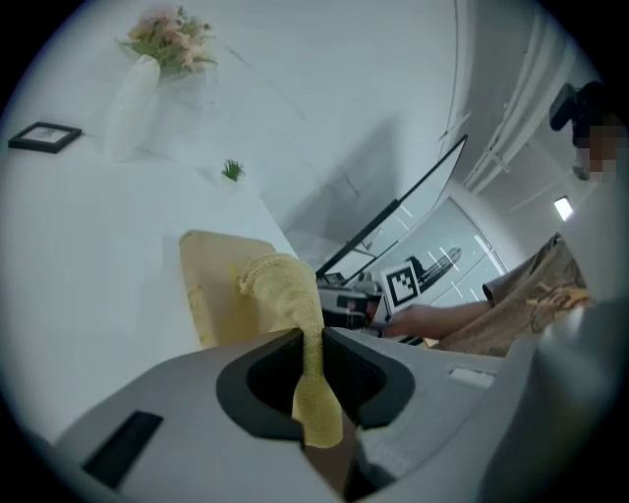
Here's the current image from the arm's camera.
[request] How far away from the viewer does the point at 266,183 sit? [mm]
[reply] 533 mm.
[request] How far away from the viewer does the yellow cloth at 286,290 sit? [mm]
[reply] 112 mm.
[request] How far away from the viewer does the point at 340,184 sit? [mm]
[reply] 791 mm.
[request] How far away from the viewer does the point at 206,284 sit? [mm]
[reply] 142 mm.
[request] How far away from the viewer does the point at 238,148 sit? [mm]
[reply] 368 mm.
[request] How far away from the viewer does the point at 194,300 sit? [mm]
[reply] 127 mm.
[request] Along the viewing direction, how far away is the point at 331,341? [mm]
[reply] 88 mm.
